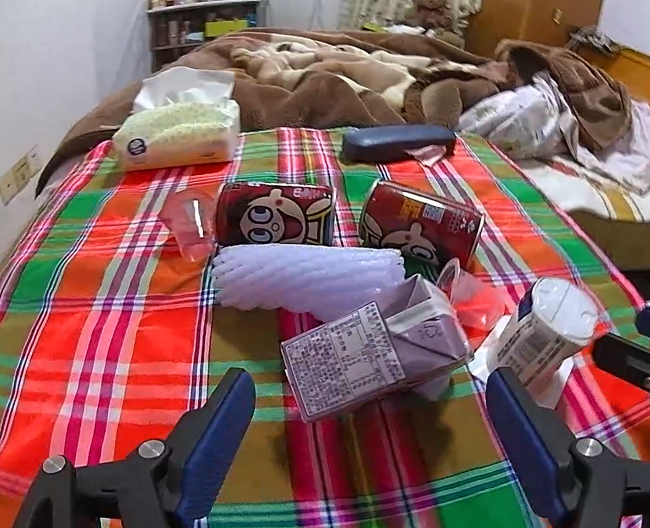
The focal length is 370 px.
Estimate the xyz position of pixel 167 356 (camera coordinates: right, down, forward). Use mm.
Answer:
(-93, 53, 200)

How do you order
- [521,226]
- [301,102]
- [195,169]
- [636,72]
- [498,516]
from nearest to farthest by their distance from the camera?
[498,516] → [521,226] → [195,169] → [301,102] → [636,72]

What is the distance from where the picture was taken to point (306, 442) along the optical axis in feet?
0.550

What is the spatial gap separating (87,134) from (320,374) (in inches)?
21.68

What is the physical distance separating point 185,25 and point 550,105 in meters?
2.138

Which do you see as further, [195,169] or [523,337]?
[195,169]

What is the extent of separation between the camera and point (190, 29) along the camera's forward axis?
191.0cm

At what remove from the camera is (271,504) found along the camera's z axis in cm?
14.2

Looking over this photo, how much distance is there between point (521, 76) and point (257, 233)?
0.967m

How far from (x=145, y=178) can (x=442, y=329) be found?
13.86 inches

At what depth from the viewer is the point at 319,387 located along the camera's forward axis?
5.65 inches

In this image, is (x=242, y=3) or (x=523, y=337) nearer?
(x=523, y=337)

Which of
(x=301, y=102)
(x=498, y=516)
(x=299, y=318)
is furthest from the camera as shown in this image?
(x=301, y=102)

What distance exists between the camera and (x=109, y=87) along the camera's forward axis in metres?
1.470

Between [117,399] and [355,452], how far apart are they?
133 millimetres

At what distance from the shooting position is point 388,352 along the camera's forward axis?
0.132 m

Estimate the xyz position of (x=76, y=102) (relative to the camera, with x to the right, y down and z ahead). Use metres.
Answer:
(-1.081, -0.680, 1.215)

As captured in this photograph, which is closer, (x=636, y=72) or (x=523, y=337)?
(x=523, y=337)

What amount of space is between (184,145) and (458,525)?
1.292 ft

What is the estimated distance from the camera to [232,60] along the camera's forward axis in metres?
0.857

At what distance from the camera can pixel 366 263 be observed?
17.3 centimetres

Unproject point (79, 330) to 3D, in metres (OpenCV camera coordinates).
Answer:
(-0.165, 0.042, 0.207)

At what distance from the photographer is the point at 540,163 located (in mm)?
727
